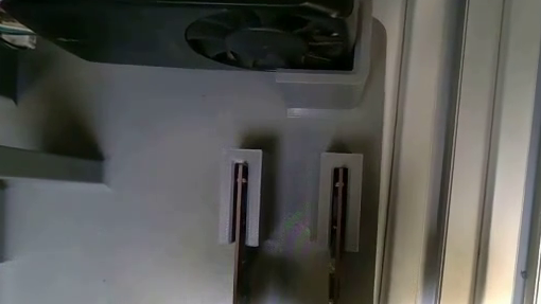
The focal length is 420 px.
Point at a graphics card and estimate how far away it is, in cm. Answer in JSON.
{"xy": [250, 14], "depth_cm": 10.4}
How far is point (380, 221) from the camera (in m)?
0.174
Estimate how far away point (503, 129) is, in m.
0.169
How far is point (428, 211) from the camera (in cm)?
17.3
